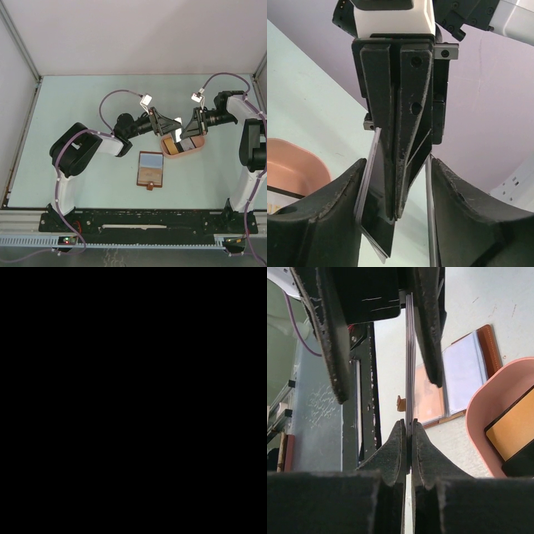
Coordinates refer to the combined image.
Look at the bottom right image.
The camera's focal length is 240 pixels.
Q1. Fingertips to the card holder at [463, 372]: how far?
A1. Looks like 18 centimeters.

